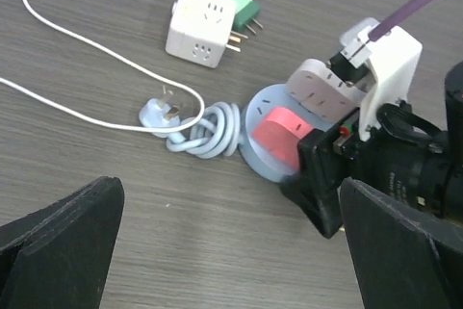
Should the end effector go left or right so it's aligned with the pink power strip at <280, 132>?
right
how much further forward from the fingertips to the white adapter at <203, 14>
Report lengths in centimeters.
24.4
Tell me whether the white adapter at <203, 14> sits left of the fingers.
yes
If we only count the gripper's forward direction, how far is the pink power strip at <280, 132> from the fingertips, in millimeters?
130
